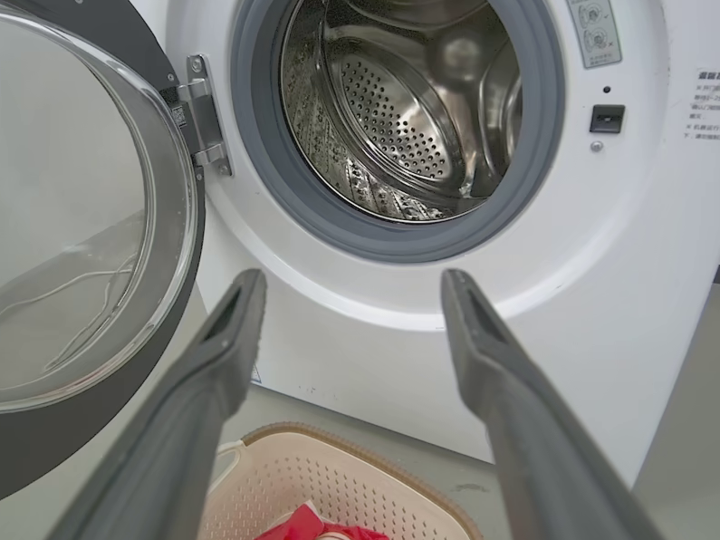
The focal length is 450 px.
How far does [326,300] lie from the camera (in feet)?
1.892

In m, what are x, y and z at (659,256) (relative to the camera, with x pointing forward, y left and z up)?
(0.374, -0.247, 0.011)

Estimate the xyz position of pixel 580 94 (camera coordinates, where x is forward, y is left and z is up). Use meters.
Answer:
(0.353, -0.173, 0.138)

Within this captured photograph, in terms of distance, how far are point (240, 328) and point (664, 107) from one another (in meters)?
0.364

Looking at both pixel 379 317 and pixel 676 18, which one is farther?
pixel 379 317

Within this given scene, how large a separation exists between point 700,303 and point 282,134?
0.456 meters

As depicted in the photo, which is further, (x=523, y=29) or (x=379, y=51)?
(x=379, y=51)

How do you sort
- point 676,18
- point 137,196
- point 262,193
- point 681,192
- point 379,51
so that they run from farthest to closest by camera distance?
point 379,51, point 262,193, point 137,196, point 681,192, point 676,18

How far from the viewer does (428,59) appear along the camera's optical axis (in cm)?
74.4

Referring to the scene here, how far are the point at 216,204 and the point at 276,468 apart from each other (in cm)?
34.0

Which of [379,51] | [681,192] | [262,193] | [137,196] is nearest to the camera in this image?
[681,192]

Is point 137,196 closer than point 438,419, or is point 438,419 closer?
point 137,196

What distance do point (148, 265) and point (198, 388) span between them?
45.1 centimetres

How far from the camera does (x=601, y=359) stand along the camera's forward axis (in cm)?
44.9

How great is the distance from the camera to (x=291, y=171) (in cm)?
54.0

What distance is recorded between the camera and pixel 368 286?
0.550 meters

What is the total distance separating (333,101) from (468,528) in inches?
27.99

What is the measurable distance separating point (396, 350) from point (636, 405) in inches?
10.23

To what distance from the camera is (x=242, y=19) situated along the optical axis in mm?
437

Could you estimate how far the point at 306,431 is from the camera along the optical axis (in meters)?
0.532

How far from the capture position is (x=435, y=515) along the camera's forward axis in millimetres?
455

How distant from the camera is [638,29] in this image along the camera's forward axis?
1.026 ft

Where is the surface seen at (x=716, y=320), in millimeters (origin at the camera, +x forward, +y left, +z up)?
(829, -654, -92)
